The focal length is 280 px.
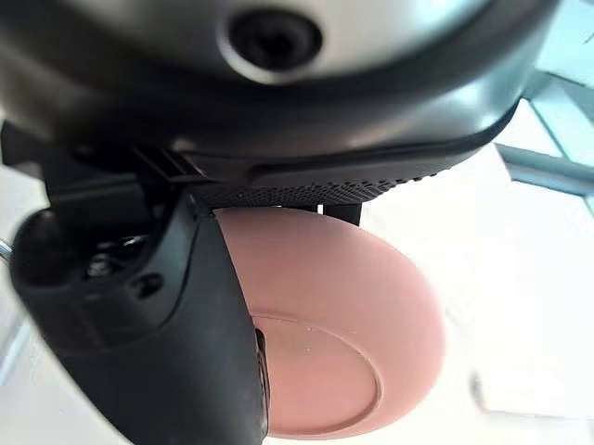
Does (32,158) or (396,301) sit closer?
(32,158)

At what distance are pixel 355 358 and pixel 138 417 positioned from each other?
109 mm

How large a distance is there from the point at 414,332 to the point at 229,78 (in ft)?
0.38

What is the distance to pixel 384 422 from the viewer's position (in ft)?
0.50

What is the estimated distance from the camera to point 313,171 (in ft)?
0.20

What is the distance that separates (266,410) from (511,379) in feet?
1.90

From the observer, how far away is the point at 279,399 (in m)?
0.18

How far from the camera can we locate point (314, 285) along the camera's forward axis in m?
0.11

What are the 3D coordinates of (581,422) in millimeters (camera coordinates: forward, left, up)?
(482, -506, -337)

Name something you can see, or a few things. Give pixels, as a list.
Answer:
- pink plate [342,342]

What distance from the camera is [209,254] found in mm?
67

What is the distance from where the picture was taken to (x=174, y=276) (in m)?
0.06

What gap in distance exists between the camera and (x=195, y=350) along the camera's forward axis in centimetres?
6.3

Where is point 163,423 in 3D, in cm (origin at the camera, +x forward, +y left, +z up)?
(6.6, 3.1, -4.5)

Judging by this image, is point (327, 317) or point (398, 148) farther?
point (327, 317)

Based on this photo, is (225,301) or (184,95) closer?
(184,95)

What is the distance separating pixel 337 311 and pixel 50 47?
107mm

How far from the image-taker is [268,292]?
0.11 metres
